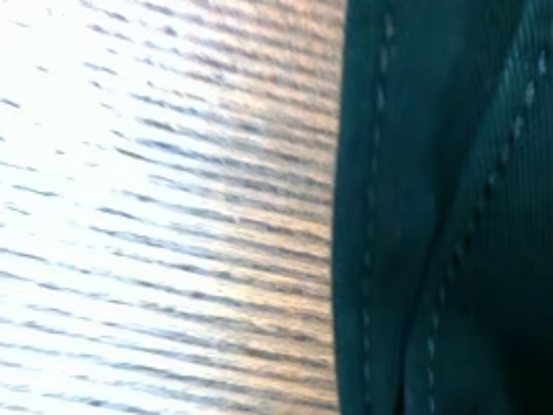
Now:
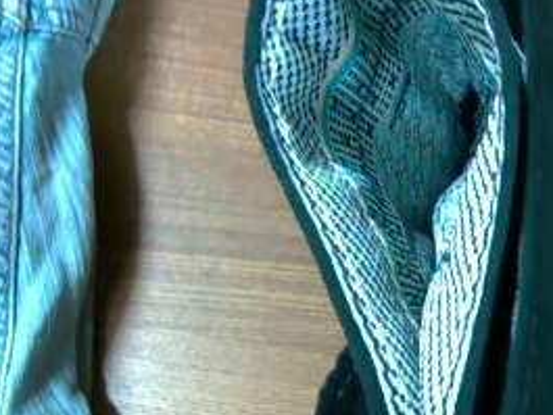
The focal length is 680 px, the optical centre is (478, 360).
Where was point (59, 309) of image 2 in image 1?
out of view
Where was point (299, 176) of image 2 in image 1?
moved
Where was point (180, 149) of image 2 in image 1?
out of view
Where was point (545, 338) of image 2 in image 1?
moved
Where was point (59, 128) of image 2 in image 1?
out of view
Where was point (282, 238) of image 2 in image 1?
out of view
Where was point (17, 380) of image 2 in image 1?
out of view
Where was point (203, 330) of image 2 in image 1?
out of view
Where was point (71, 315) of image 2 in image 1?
out of view
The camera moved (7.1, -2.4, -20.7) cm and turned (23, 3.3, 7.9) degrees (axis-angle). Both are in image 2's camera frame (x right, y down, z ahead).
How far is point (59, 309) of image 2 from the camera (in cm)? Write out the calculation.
Same point in image 1: out of view, so can't triangulate
Depth ≈ 25.9 cm
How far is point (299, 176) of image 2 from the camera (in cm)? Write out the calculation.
Same point in image 1: it moved, so can't triangulate
Depth ≈ 10.7 cm
